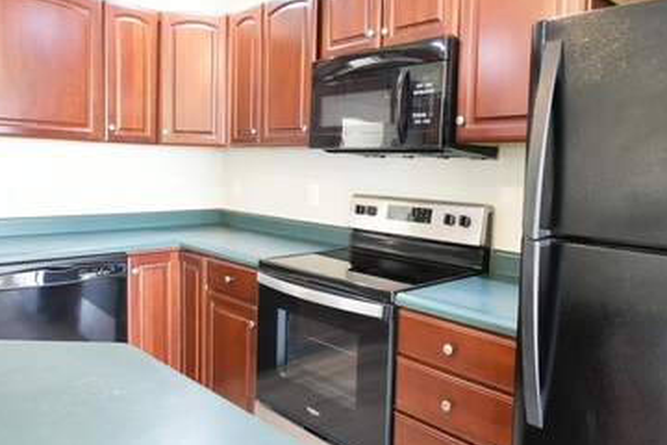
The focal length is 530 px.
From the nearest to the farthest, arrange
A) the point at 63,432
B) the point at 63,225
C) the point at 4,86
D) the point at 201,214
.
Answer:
the point at 63,432 → the point at 4,86 → the point at 63,225 → the point at 201,214

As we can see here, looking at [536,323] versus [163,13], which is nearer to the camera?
[536,323]

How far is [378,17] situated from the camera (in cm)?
214

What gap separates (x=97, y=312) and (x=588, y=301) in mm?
2208

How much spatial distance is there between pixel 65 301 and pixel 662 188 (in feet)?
7.88

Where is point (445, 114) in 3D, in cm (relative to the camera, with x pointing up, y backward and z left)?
(40, -190, -41)

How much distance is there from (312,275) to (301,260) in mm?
271

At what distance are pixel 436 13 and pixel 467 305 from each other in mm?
1073

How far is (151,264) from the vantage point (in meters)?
2.75

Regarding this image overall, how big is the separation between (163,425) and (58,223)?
8.16 feet

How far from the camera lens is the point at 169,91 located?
2.94 metres

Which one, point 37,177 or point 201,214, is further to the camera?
point 201,214

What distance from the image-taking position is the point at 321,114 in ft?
7.80

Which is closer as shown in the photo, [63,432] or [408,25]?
[63,432]

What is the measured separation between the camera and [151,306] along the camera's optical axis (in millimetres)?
2762

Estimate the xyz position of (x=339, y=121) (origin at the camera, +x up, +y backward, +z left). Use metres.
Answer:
(0.44, -2.30, -0.03)

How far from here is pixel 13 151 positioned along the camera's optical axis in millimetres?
2805

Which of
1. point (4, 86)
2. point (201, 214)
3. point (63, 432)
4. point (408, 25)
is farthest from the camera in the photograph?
point (201, 214)

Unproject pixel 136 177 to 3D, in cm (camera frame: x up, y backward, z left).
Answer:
(28, -323, 118)

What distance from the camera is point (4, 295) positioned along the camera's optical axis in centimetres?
232

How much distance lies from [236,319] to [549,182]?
68.6 inches

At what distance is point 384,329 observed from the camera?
1.81 metres

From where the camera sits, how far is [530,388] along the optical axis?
4.01ft
